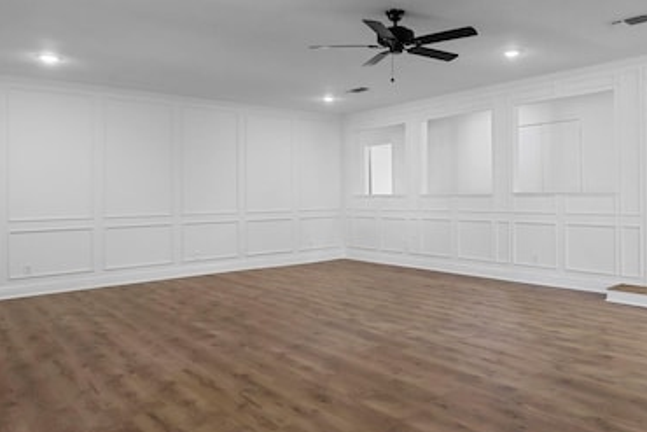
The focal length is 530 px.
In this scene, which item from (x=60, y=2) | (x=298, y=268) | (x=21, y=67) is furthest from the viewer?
(x=298, y=268)

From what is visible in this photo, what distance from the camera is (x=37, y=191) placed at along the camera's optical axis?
710 cm

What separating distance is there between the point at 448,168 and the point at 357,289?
3247 millimetres

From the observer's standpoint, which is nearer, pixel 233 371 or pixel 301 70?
pixel 233 371

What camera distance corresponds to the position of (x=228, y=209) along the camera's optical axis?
863 cm

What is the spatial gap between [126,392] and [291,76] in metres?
4.19

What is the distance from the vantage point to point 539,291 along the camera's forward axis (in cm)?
609

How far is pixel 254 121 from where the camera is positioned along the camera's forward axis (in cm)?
882

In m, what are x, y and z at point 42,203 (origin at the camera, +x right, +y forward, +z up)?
(-3.41, 7.14, 0.18)

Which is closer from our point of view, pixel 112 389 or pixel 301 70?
pixel 112 389

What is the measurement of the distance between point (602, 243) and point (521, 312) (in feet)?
5.51

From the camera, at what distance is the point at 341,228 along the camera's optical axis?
10.0m

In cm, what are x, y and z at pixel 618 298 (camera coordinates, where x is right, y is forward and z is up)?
(315, 526, -88)

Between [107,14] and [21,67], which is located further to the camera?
[21,67]

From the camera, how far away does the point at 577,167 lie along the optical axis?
689cm

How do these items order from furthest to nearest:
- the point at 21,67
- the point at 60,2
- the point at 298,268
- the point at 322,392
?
1. the point at 298,268
2. the point at 21,67
3. the point at 60,2
4. the point at 322,392

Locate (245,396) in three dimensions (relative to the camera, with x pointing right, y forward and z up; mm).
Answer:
(-437, 3299, -1065)

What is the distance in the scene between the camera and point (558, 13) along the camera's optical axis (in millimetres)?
3973

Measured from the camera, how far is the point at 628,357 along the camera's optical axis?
3546 mm

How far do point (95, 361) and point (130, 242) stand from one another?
3780 mm

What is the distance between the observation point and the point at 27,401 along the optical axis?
3.45 meters

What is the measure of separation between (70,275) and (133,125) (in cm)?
214

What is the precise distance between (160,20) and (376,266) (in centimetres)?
539
